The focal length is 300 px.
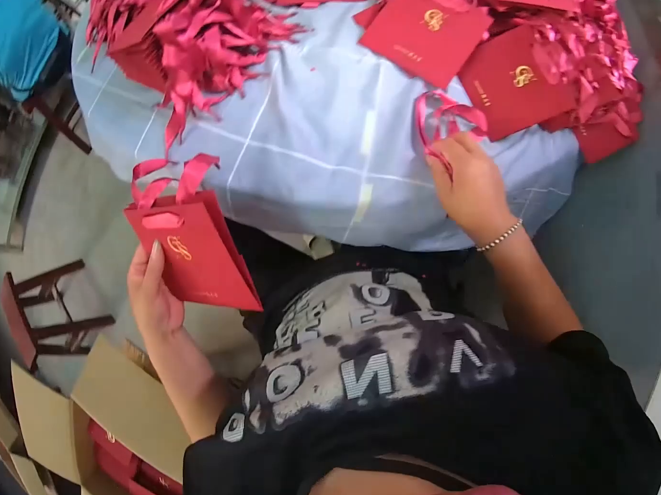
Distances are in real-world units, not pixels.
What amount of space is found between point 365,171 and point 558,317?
0.917 feet

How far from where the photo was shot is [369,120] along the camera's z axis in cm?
33.4

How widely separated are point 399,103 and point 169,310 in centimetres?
38.0

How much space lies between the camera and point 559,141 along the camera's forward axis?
0.353m

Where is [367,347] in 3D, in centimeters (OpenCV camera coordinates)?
(2.3, 6.8, 19.1)

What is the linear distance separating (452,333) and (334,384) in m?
0.086

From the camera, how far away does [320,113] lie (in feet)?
1.076

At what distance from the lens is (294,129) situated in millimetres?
322

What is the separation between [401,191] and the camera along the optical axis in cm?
34.3

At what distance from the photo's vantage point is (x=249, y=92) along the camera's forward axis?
32.8 cm

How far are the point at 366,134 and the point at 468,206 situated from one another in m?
0.148

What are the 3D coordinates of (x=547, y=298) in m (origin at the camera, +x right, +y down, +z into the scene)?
(0.230, 0.059, 0.252)

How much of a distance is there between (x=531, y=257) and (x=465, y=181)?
117mm

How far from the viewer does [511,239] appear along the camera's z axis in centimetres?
26.8

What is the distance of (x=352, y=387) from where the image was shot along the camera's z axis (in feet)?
0.557

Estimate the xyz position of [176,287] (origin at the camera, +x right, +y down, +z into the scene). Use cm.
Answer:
(-18.9, 4.9, 32.2)

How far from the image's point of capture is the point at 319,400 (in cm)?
16.3
